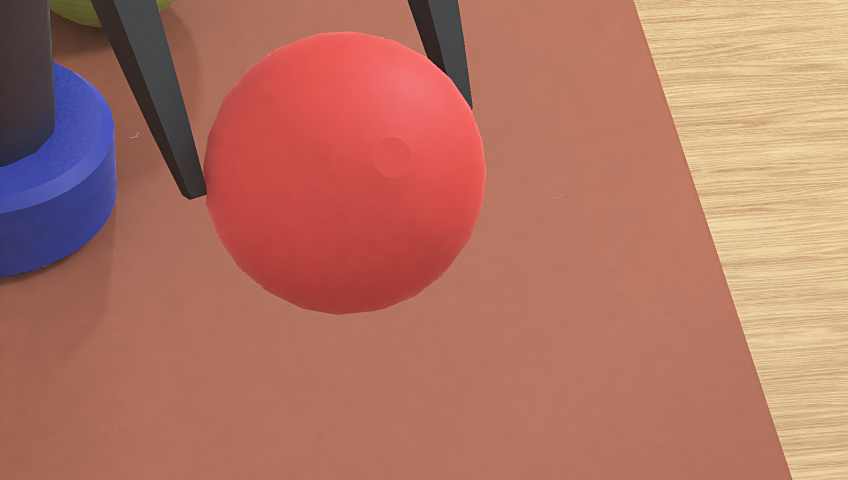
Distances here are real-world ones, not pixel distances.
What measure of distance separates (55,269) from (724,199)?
1213mm

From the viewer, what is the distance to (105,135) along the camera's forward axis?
112.0cm

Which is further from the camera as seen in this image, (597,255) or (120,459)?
(597,255)

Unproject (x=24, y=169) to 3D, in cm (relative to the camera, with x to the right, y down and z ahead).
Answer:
(-13.5, -2.4, 110.2)

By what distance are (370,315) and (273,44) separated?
16.1 centimetres

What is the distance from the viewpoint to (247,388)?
1.07 meters

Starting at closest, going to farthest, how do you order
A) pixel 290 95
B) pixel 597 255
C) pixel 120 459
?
1. pixel 290 95
2. pixel 120 459
3. pixel 597 255

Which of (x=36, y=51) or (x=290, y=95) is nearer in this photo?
(x=290, y=95)

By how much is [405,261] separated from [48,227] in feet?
1.12

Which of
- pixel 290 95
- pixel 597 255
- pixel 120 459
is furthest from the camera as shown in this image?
pixel 597 255

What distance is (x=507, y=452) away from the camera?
41.27 inches

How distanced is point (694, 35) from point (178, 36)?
1248mm

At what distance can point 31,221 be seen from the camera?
1096mm

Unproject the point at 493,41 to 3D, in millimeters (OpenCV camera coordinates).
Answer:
(26, -75, 1226)

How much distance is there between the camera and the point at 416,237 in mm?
782

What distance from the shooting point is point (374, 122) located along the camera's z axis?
77.7 cm

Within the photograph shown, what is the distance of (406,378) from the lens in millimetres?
1075

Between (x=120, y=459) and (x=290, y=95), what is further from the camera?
(x=120, y=459)

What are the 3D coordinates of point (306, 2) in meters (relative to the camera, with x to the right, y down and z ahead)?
(-0.045, -0.090, 1.244)

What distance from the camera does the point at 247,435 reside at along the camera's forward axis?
105.2 centimetres

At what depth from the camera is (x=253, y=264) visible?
31.11 inches

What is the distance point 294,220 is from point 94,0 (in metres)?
0.08
